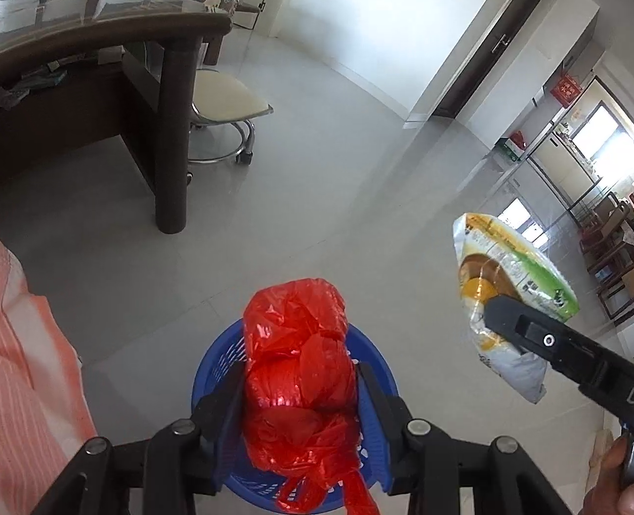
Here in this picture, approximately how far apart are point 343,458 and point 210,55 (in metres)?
1.734

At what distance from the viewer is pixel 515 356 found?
0.422 feet

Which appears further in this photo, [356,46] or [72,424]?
[356,46]

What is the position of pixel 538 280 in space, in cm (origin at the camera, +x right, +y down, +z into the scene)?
(11.1, 0.8, 12.2)

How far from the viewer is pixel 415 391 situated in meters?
0.659

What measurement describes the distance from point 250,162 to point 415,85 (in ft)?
4.585

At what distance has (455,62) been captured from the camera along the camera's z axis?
1.510 m

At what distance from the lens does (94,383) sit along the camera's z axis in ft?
1.295

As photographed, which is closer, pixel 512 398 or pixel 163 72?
pixel 163 72

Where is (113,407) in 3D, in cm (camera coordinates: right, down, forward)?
(-35.1, 25.2, 38.9)

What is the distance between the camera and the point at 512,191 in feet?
6.763

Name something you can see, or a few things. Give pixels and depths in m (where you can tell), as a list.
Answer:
- blue plastic basket [211, 382]
- snack wrapper [512, 263]: 0.131 m
- knotted red plastic bag [300, 367]: 0.098 m

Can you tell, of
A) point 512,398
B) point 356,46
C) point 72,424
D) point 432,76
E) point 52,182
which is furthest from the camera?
point 356,46

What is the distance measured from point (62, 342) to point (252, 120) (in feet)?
3.526

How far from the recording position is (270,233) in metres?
0.759

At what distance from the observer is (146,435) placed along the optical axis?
39.0 centimetres

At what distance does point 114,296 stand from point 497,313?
617 mm

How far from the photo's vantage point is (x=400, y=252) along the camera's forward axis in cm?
93.2
